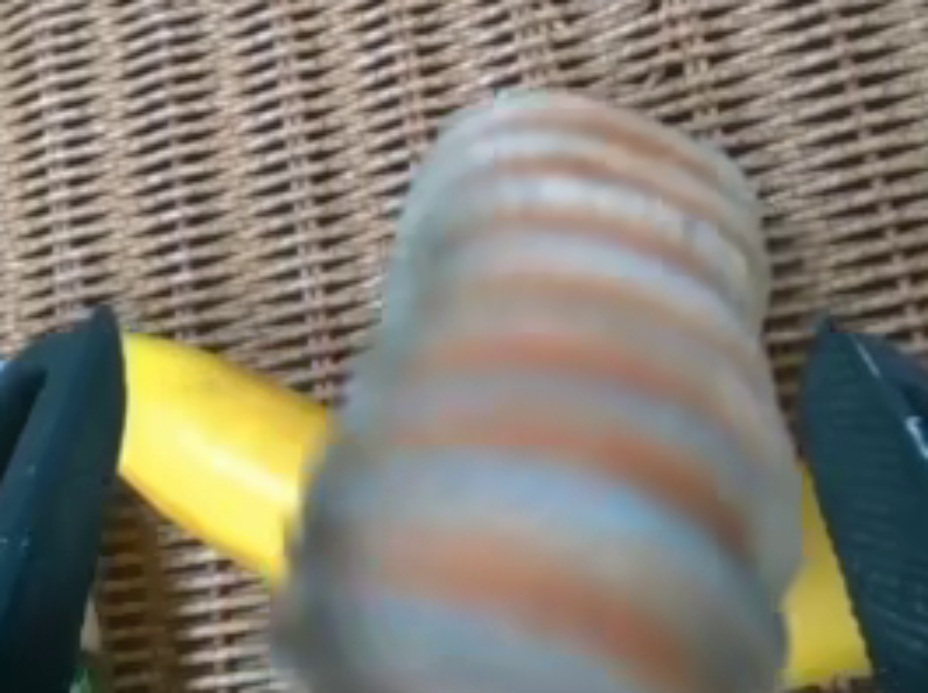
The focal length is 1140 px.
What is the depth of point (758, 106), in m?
0.232
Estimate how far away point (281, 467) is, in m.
0.205
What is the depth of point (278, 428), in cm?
20.9
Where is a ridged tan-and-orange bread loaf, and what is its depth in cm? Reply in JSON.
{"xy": [541, 474], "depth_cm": 14.5}
